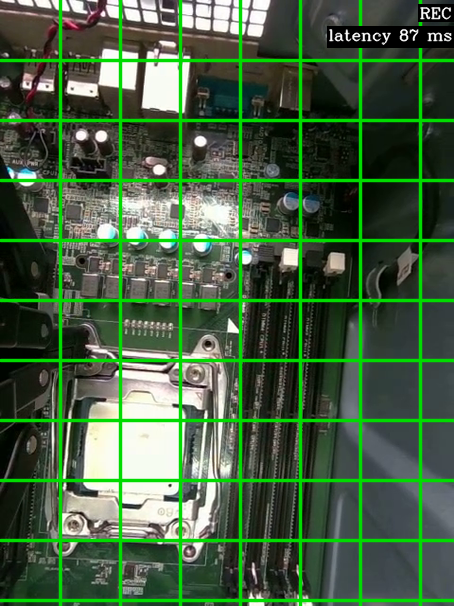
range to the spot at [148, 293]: 16.5 centimetres.
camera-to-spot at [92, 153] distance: 16.3 centimetres.
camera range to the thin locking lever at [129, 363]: 16.4 centimetres.
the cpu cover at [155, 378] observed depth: 16.3 centimetres.
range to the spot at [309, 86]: 14.9 centimetres.
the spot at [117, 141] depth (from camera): 16.9 centimetres.
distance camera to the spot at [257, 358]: 17.1 centimetres.
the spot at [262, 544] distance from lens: 16.9 centimetres.
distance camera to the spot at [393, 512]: 12.5 centimetres.
